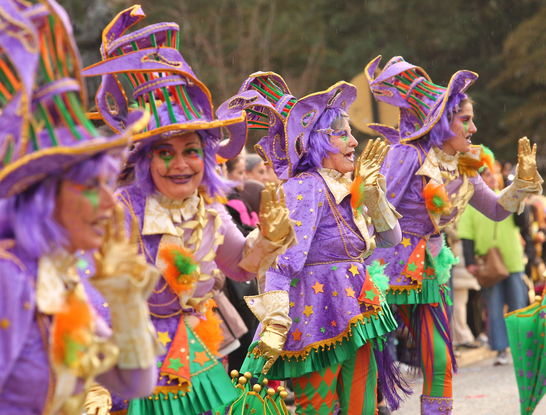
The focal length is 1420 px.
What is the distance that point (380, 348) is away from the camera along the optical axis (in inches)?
309

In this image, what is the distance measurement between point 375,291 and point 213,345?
1.76 meters

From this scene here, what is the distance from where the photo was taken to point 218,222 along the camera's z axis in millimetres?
6293

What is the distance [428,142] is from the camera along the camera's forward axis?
9.77 m

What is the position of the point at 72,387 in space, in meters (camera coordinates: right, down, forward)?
(-0.56, 0.50, 3.96)

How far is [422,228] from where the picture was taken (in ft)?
31.2

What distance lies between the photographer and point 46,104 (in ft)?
12.8

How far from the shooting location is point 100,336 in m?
4.20

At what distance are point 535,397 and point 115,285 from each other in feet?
18.1

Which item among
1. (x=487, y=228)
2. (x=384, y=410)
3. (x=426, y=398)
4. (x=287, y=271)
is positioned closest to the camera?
(x=287, y=271)

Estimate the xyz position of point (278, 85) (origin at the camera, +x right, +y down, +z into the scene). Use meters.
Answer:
(0.03, -0.70, 8.15)

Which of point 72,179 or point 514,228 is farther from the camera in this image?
point 514,228

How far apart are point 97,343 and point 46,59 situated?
0.80 meters

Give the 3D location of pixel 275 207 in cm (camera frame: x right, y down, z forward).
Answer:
(1, 0, 588)

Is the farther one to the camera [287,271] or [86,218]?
[287,271]

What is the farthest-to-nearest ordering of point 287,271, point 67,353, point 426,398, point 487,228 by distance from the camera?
point 487,228 > point 426,398 > point 287,271 > point 67,353

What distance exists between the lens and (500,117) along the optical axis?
3547 cm

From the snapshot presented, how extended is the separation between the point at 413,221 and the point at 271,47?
27.3 meters

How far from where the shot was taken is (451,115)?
31.6ft

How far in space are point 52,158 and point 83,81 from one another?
610 millimetres

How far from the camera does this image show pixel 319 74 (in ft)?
120

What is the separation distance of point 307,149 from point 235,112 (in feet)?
4.91

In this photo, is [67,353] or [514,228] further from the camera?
[514,228]
